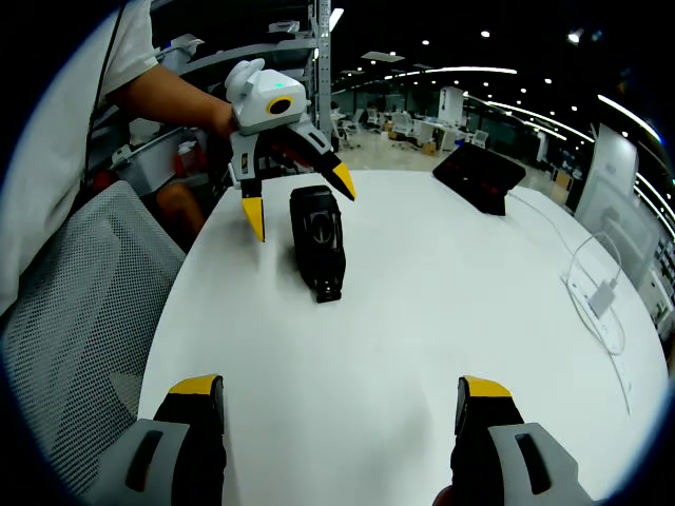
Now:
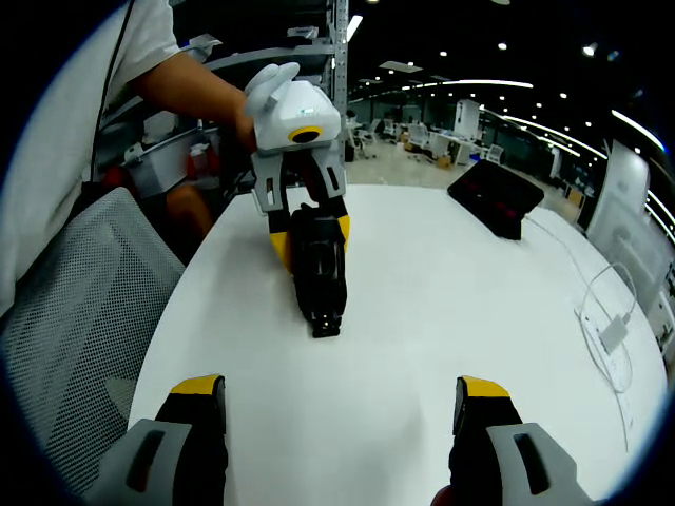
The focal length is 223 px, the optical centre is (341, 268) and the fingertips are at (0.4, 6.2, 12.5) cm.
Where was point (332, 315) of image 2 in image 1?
[333, 280]
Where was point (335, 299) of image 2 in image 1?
[336, 266]
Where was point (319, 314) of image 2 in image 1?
[321, 281]
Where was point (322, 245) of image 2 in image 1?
[321, 215]
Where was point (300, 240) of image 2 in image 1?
[301, 217]
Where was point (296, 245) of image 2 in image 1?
[297, 219]
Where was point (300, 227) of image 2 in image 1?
[299, 203]
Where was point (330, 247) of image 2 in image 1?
[329, 217]
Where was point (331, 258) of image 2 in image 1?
[330, 227]
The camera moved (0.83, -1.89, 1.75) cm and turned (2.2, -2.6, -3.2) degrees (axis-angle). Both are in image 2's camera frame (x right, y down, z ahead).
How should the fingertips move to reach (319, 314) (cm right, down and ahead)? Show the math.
In image 1: (321, 281)
Lens distortion: small
Without the rotation = (321, 281) rotated by (-2.2, 2.6, 3.2) degrees = (330, 289)
Parallax in y = 289 - 314 = -25 px
Pixels from centre = 289 - 268 = 21 px
Depth = (focal length * move down - pixels from centre * move ahead) / parallax = (223 * (-1.89) - 21 * 1.75) / (-25) = (-421.47 - 36.75) / (-25) = -458.22 / (-25) = 18.3 cm
Right of the camera = (x - centre x) * depth / focal length = (319 - 341) * 18.3 / 223 = -1.8 cm
Down from the camera = (y - centre y) * depth / focal length = (314 - 268) * 18.3 / 223 = 3.8 cm
From the fingertips = (right, down, depth) - fingertips = (-1.8, 3.8, 18.3) - (0.4, 6.2, 12.5) = (-2.2, -2.4, 5.8) cm
Between the fingers? no
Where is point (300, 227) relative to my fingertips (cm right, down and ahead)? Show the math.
In image 1: (299, 203)
Lens distortion: too large to triangulate
Depth: about 19.1 cm
Right of the camera = (x - centre x) * depth / focal length = (300 - 341) * 19.1 / 223 = -3.5 cm
Down from the camera = (y - centre y) * depth / focal length = (227 - 268) * 19.1 / 223 = -3.5 cm
From the fingertips = (right, down, depth) - fingertips = (-3.5, -3.5, 19.1) - (0.4, 6.2, 12.5) = (-3.9, -9.7, 6.6) cm
Between the fingers? no
